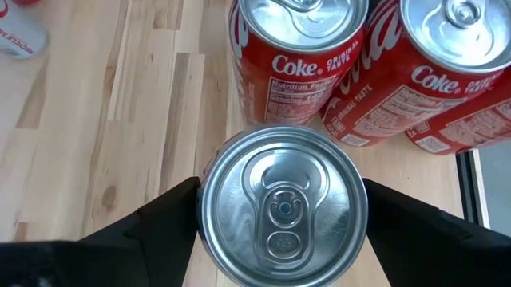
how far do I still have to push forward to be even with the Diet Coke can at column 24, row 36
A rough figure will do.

~29 centimeters

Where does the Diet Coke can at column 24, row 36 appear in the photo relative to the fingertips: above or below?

Above

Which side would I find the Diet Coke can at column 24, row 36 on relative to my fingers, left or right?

Left

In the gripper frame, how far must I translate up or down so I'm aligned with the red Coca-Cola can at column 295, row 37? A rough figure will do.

Up by 6 centimeters

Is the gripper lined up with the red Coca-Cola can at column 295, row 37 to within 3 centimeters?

No

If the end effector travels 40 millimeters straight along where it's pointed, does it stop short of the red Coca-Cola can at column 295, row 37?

No

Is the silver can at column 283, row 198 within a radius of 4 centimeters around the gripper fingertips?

Yes

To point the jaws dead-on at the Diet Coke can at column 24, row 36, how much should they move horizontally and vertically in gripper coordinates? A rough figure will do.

Left by 34 centimeters, up by 7 centimeters

